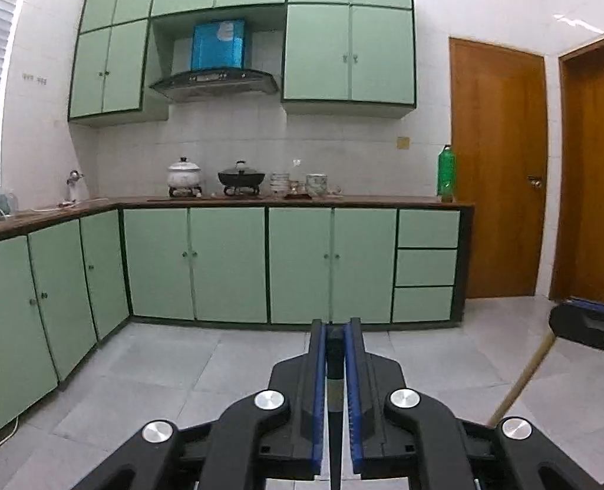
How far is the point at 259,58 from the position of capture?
2321 millimetres

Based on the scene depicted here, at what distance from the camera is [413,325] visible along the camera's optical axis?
2110 millimetres

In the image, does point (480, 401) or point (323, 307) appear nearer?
point (480, 401)

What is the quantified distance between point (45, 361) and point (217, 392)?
2.667ft

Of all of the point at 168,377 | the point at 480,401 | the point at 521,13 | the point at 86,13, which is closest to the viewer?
the point at 480,401

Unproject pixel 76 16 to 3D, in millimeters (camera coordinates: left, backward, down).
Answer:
(1671, -1826, -1599)

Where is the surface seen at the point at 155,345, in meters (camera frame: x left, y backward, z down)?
(0.842, -1.897, 0.572)

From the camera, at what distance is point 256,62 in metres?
2.328

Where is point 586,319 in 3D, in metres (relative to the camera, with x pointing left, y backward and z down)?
(-0.134, -0.130, 0.037)

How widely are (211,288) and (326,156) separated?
1.170 metres

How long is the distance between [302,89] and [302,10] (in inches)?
20.51

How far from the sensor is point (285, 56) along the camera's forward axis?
190.0 centimetres

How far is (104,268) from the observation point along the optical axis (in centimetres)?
186.9

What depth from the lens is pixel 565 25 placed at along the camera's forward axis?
1.894 metres

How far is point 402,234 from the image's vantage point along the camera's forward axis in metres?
1.987

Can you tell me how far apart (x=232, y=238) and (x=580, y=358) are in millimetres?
2131

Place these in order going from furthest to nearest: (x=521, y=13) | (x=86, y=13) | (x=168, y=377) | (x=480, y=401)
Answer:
(x=521, y=13), (x=86, y=13), (x=168, y=377), (x=480, y=401)

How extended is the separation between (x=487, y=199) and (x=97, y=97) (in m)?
2.892

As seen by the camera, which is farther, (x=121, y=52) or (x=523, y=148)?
(x=523, y=148)

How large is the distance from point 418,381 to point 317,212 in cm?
103.5

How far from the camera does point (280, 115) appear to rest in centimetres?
240.7

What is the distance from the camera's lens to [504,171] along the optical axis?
240.1 cm

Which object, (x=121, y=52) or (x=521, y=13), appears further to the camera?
(x=521, y=13)
